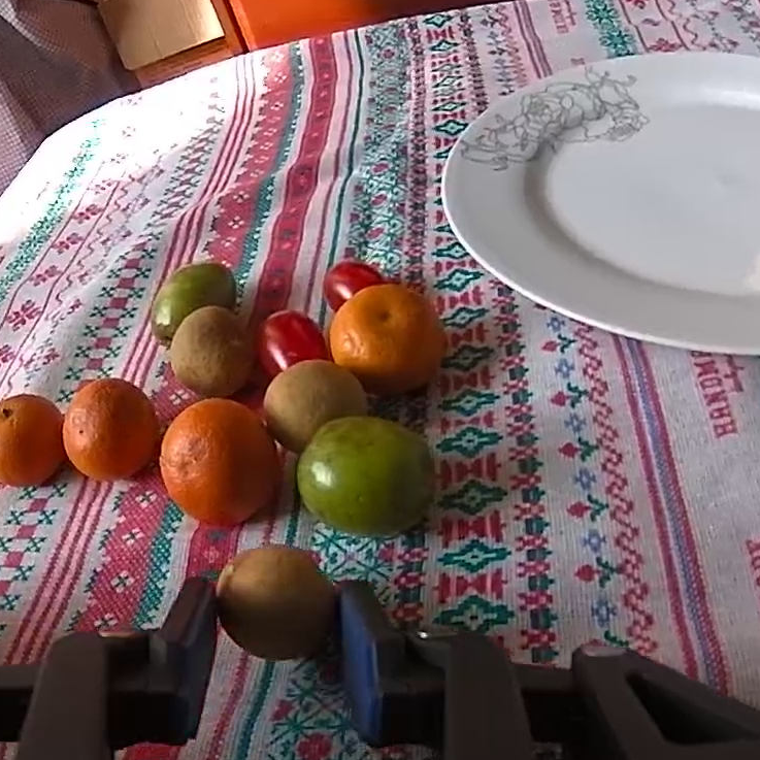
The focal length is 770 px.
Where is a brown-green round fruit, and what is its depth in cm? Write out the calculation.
Location: (274, 600)
Opposite edges: (276, 546), (276, 659)
Apparent size = 659 - 546 = 113 px
Physical size: about 2.1 cm
Depth = focal length * physical size / apparent size = 770 * 2.1 / 113 = 14.3 cm
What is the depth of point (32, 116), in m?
0.60
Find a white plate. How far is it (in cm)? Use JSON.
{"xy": [687, 200], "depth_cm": 23.2}
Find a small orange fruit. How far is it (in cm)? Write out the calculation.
Location: (218, 461)
Opposite edges: (175, 418), (263, 506)
Apparent size = sqrt((263 - 175)^2 + (506 - 418)^2) = 124 px
Physical size: about 3.3 cm
Depth = focal length * physical size / apparent size = 770 * 3.3 / 124 = 20.5 cm
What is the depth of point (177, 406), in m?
0.25
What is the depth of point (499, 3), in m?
0.39
